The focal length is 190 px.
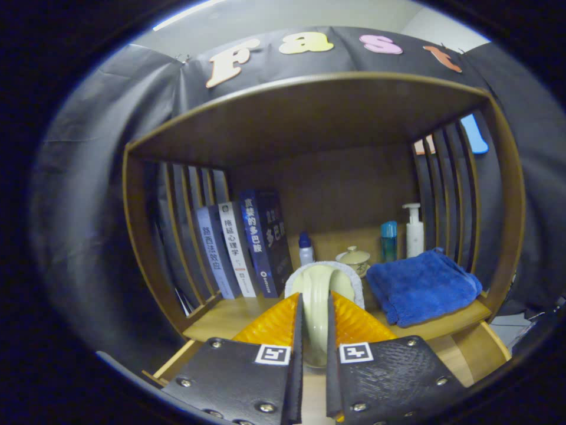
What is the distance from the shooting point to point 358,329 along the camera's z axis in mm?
82

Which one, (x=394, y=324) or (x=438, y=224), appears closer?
(x=394, y=324)

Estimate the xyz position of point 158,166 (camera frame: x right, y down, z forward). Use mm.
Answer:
(-535, -224, 667)

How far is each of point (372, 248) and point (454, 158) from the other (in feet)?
1.06

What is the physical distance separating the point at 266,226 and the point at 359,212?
0.23 meters

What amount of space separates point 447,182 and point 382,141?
7.57 inches

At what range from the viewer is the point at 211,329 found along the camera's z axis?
27.0 centimetres

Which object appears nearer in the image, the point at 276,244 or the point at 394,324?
the point at 394,324

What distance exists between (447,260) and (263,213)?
36.3 cm

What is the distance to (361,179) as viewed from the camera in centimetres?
44.4

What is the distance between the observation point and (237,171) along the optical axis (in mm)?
522

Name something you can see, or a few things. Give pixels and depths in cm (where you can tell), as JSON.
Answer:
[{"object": "white pump bottle", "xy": [413, 231], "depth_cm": 34.8}, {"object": "pale green cup", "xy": [318, 307], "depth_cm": 12.4}, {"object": "folded blue towel", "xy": [420, 287], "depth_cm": 20.4}, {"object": "teal bottle", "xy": [389, 241], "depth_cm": 36.9}, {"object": "lidded ceramic jar", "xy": [353, 258], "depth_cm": 37.7}, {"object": "white knitted coaster", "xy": [295, 277]}]

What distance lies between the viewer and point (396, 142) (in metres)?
0.40

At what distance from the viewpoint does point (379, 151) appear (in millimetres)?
423

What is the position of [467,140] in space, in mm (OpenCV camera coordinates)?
(296, -149, 186)

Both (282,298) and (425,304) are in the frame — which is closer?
(425,304)

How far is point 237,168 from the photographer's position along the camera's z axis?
52.0 centimetres

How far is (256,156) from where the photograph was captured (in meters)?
0.45
